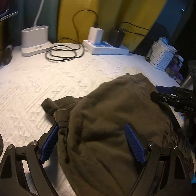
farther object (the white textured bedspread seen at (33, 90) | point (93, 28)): point (93, 28)
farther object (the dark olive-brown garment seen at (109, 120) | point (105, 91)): point (105, 91)
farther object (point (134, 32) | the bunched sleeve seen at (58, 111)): point (134, 32)
